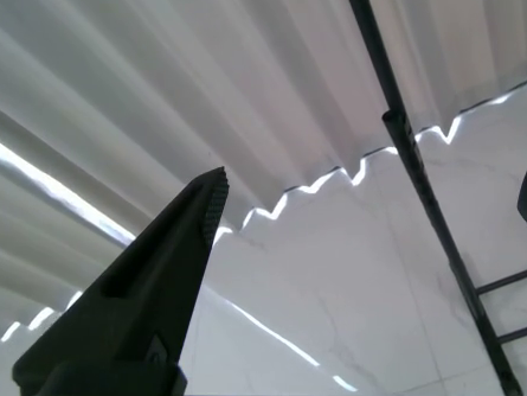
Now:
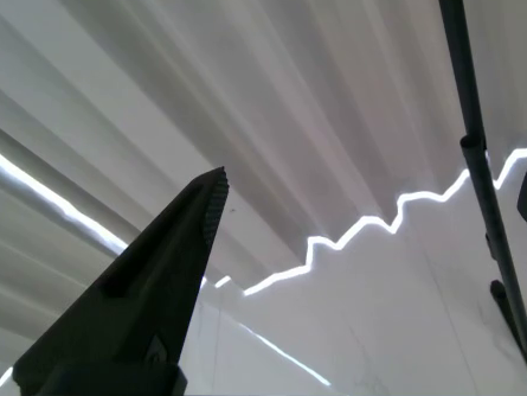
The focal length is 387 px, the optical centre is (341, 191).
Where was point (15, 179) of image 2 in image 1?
[2, 158]
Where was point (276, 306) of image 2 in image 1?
[254, 281]
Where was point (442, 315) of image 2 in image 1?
[405, 287]
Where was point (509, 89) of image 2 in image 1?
[476, 75]
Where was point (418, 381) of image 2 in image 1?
[380, 346]
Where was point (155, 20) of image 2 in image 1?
[131, 7]
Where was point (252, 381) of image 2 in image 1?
[229, 349]
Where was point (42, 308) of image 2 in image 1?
[31, 284]
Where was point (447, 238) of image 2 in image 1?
[413, 217]
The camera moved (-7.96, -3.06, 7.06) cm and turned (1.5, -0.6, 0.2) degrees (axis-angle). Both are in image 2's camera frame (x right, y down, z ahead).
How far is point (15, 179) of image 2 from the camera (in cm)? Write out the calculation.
Same point in image 1: (2, 158)
Lens distortion: small
With the camera's turn undone = (2, 158) rotated by (-1.5, 0.6, -0.2) degrees = (10, 170)
Shift in y = 170 - 179 = -9 px, too small to triangulate
Depth by eye ≈ 108.5 cm
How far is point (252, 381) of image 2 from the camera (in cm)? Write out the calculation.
Same point in image 1: (229, 349)
Lens distortion: small
With the camera's turn undone = (229, 349) rotated by (-1.5, 0.6, -0.2) degrees = (233, 361)
Shift in y = 361 - 381 = -20 px
Pixels from centre = 361 - 191 = 170 px
Depth = (focal length * move down - pixels from centre * move ahead) / shift = (387 * (-3.06) - 170 * 7.06) / (-20) = (-1184.22 - 1200.2) / (-20) = -2384.42 / (-20) = 119.2 cm
